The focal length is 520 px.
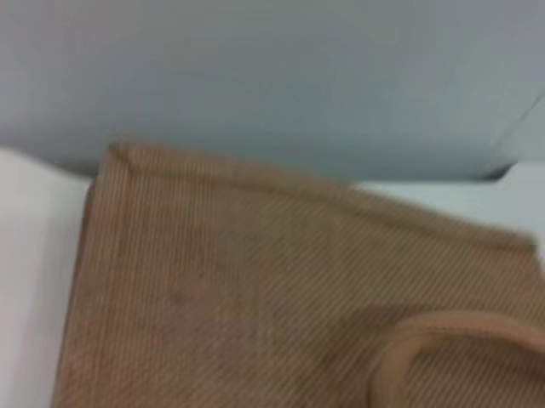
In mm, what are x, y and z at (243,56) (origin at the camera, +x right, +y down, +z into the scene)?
(-14, -90, 311)

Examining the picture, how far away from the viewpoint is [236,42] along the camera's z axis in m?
0.300

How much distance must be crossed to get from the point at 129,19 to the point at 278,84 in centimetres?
9.9

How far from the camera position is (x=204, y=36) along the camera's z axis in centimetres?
29.5

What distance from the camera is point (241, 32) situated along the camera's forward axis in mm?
294

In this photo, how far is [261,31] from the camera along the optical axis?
29.4 centimetres

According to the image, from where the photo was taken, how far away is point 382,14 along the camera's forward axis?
292mm

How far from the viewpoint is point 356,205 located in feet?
1.189

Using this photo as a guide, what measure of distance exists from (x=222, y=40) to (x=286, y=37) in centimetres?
3.7

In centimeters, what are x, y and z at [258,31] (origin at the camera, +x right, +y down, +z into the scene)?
(-0.5, -9.9, 29.4)

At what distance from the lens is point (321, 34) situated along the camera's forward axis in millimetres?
300

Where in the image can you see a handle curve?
(443, 332)

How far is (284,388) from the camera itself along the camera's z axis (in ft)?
0.935
